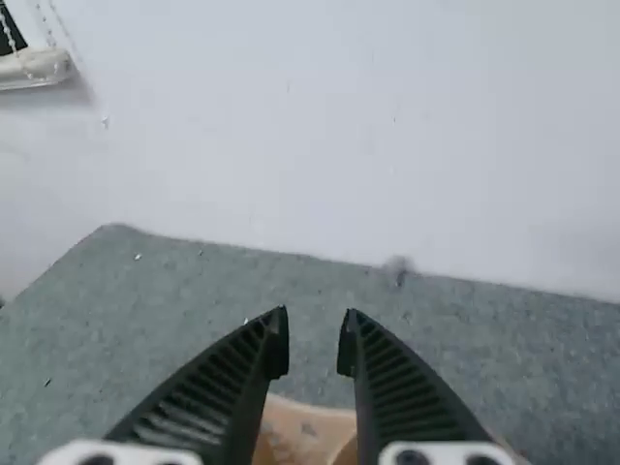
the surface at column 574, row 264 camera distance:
42.8 centimeters
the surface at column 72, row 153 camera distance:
56.7 centimeters
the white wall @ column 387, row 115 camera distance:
39.2 centimeters
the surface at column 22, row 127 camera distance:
56.2 centimeters
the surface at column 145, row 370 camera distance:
45.5 centimeters
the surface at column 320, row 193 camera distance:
48.1 centimeters
